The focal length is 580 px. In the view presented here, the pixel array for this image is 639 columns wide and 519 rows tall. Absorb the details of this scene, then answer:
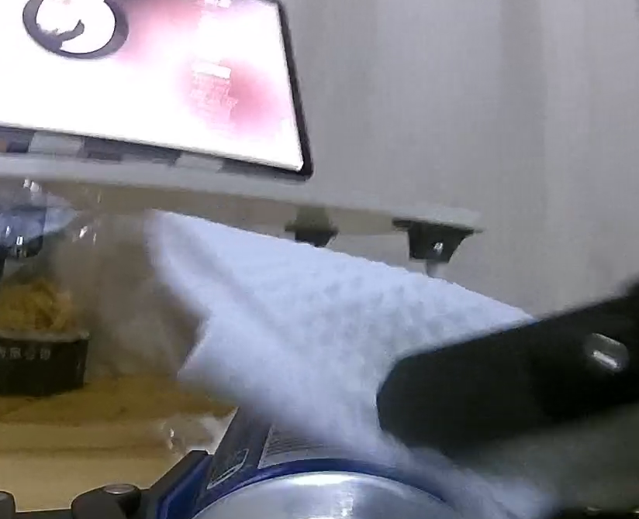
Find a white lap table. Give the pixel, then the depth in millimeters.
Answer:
(128, 194), 313 millimeters

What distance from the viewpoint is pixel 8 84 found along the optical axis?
0.905ft

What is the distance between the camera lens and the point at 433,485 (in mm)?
99

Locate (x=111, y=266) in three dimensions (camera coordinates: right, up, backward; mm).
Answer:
(-242, -5, -648)

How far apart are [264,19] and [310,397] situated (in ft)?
1.22

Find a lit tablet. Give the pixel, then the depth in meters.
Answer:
(120, 55), 0.326 meters

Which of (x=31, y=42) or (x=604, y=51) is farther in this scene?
(x=604, y=51)

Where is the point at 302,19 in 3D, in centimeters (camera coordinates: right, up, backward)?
(-2.2, 30.6, -69.6)

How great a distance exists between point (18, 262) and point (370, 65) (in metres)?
0.49

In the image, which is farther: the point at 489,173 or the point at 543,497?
the point at 489,173

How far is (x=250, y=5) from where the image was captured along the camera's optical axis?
0.41 m

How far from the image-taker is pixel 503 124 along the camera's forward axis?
2.650ft

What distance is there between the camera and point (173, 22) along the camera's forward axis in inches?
14.23

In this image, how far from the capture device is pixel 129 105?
316mm

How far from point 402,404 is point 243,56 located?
1.106 ft

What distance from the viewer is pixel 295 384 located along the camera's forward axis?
0.363 ft

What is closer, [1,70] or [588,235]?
[1,70]

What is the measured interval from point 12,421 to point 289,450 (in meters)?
0.46

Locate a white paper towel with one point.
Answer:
[337,341]

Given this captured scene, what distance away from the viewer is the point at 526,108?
32.42 inches
